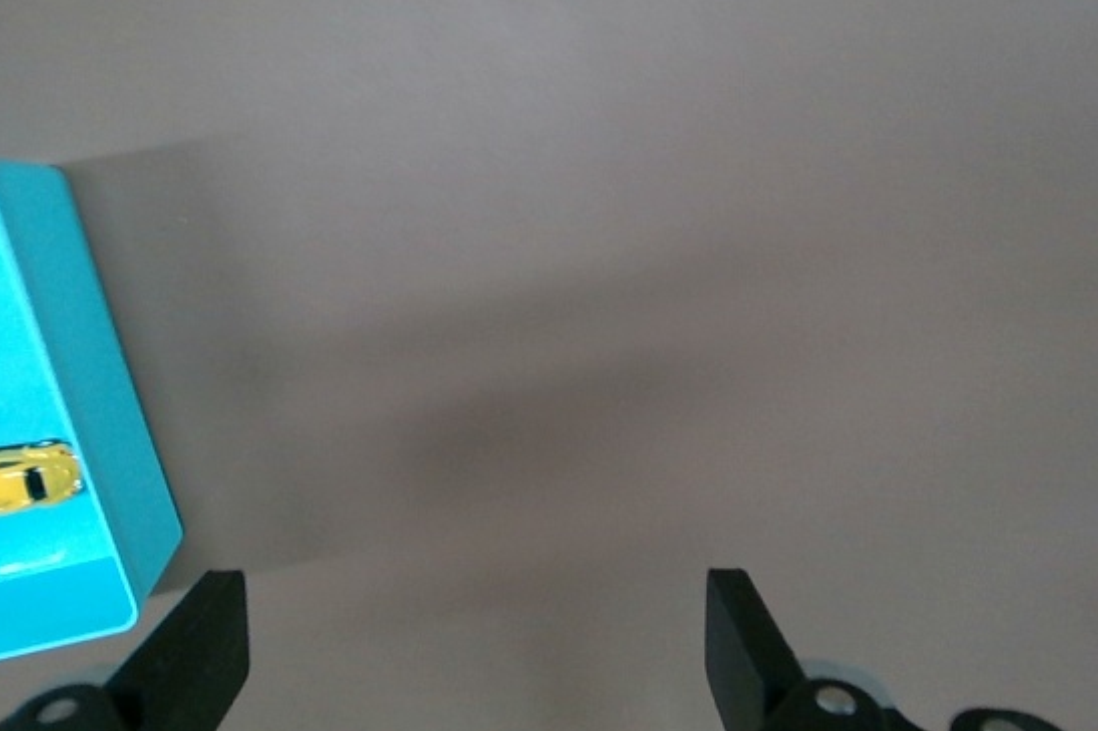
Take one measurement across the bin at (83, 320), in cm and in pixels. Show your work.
Actual size ≈ 32.7 cm
Opposite edges: (31, 165), (31, 651)
Apparent size = 651 - 165 = 486 px
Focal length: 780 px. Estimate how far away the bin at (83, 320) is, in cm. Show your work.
Depth = focal length * actual size / apparent size = 780 * 32.7 / 486 = 52.5 cm
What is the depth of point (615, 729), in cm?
65.7
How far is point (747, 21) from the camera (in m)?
0.547
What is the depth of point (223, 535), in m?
0.611
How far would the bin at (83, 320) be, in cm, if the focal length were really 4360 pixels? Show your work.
Depth = focal length * actual size / apparent size = 4360 * 32.7 / 486 = 293.4 cm
